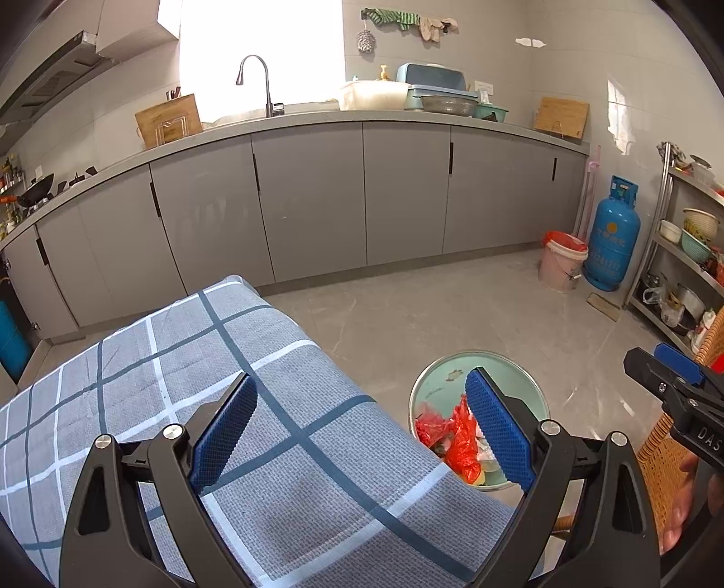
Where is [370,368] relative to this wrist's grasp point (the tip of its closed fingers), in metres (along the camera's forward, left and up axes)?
(0.792, -0.041, -0.205)

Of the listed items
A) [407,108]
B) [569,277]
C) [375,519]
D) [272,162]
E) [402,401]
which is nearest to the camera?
[375,519]

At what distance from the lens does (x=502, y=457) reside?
0.07 metres

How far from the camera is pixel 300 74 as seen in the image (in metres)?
1.15

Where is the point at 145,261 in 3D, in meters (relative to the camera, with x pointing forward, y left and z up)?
(0.952, 0.933, 0.158)

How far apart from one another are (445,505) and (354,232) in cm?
112.2

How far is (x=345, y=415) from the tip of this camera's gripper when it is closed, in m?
0.13

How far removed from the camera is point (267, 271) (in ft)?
3.85

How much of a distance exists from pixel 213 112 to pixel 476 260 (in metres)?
1.71

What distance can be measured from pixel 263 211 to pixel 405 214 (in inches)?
24.24

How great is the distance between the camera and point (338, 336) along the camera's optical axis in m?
1.05

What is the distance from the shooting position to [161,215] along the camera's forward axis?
2.897ft

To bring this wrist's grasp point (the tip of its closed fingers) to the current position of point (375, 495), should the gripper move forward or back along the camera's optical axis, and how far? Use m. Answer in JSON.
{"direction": "forward", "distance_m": 0.045}

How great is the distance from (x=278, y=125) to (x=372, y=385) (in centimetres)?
96.1

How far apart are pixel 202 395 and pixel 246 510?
14.0cm

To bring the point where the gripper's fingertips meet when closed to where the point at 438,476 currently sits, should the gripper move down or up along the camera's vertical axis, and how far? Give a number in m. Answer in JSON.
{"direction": "down", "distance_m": 0.109}

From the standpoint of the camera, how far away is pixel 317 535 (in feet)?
0.49

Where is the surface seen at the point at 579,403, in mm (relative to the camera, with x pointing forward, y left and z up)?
(695, -769, -371)

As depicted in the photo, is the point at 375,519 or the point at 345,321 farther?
the point at 345,321

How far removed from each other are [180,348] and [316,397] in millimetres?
206

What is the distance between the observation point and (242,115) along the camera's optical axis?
119.3cm

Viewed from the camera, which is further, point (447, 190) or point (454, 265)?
point (454, 265)

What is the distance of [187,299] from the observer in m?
0.40

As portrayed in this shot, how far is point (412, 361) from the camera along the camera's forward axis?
37.02 inches

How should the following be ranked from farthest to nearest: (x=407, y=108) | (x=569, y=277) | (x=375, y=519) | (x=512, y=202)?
(x=512, y=202)
(x=569, y=277)
(x=407, y=108)
(x=375, y=519)

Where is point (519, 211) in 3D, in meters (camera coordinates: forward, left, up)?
(1.371, -0.931, 0.499)

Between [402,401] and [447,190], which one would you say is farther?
[447,190]
